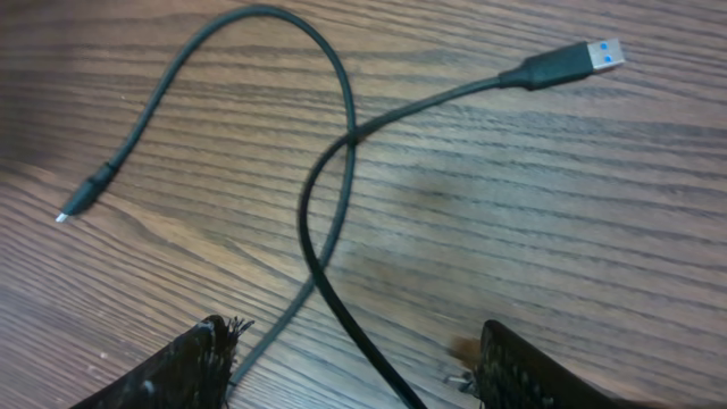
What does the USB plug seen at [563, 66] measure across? The USB plug seen at [563, 66] has a width of 0.014 m.
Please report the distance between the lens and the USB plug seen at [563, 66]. From the lens, the USB plug seen at [563, 66] is about 0.157 m away.
